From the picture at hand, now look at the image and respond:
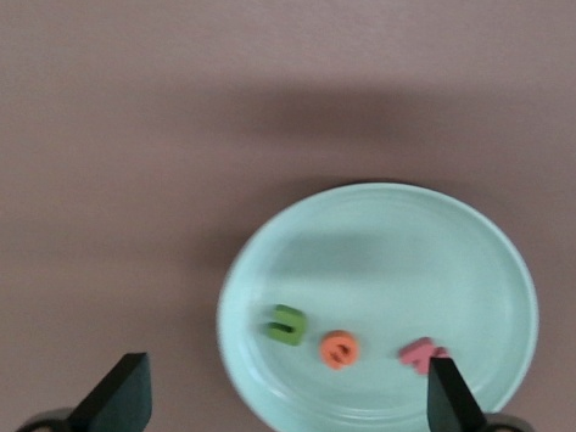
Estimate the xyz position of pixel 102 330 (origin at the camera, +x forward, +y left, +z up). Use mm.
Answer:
(348, 130, -81)

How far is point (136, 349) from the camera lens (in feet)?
1.147

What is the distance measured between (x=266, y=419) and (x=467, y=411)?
234mm

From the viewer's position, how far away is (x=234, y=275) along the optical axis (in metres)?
0.292

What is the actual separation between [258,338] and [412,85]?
0.192m

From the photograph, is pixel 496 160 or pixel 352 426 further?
pixel 352 426

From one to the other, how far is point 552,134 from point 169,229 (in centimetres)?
24.7

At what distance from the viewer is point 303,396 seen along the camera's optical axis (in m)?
0.336

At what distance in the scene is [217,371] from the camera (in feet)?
1.144

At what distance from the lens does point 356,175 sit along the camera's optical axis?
0.955 feet

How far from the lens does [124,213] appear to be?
0.317 m

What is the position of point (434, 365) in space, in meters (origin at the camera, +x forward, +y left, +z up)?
(0.138, -0.043, -0.044)

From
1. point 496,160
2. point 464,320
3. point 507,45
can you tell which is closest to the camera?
point 507,45

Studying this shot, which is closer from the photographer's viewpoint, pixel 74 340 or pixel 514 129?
pixel 514 129

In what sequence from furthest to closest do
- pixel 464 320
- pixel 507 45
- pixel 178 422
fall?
pixel 178 422 → pixel 464 320 → pixel 507 45

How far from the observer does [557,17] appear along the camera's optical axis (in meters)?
0.248

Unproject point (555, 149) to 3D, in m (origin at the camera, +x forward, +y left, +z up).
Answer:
(0.271, -0.162, 0.040)

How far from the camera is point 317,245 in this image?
0.304 metres

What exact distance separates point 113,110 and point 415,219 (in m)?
0.198

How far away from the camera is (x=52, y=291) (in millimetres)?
342

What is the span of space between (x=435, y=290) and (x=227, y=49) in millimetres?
200

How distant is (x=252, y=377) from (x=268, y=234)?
106 mm

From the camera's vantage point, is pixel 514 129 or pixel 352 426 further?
pixel 352 426
